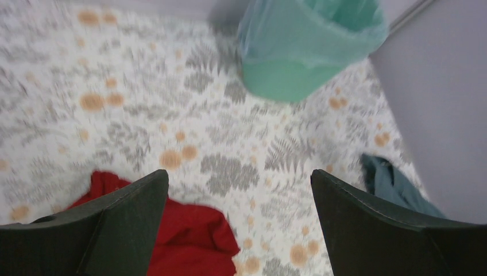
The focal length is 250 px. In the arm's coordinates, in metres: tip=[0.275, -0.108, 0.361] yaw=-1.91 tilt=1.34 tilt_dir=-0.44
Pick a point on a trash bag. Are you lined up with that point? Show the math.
Trash bag: at (305, 37)
Going straight down, the gripper lands at: (172, 225)
Gap right in the image ≈ 0.158 m
Gap up in the image ≈ 0.290 m
Image right, in the arm's axes = (cos(yaw), sin(yaw)) = (cos(-1.91), sin(-1.91)) = (-0.333, -0.943)
Image up, in the arm's axes = (-sin(yaw), cos(yaw)) = (0.943, -0.333)
Move = gap right × image right + gap up × image up = 0.158 × (-0.333, -0.943) + 0.290 × (0.943, -0.333) = (0.221, -0.246) m
Goal = tip + move = (0.275, -0.108) + (0.221, -0.246) = (0.496, -0.354) m
Distance to move = √(0.221² + (-0.246)²) = 0.331 m
Lined up (within 0.02 m)? 0.331 ≥ 0.02, so no
